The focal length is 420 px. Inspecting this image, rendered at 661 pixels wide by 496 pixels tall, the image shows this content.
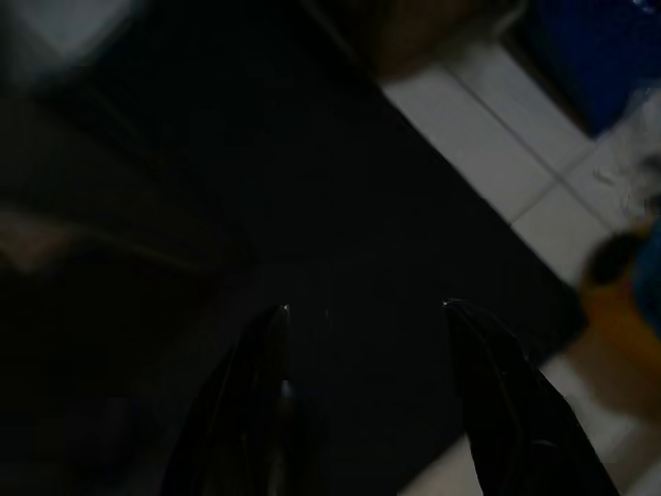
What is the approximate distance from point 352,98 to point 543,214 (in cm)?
39.7

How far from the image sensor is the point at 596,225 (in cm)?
67.5

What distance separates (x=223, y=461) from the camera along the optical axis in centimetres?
7.0

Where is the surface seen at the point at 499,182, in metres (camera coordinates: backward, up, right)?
(-0.699, 0.102, 0.285)

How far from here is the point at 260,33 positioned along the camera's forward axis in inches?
33.09

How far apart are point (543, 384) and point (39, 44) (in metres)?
1.018

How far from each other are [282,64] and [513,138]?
1.513 ft

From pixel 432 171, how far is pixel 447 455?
1.455ft

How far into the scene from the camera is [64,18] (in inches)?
32.60

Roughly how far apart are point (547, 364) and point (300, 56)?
27.72 inches

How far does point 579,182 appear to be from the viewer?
0.693 m

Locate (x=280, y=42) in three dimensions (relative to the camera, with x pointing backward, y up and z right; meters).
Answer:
(-0.836, 0.401, -0.098)

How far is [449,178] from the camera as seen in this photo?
708 millimetres

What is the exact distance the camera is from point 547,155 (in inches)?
27.76

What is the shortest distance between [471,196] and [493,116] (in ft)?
0.516

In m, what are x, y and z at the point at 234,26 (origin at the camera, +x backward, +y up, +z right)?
(-0.843, 0.439, -0.191)

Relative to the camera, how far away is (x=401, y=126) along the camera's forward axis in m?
0.749

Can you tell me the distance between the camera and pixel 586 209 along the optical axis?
682 millimetres
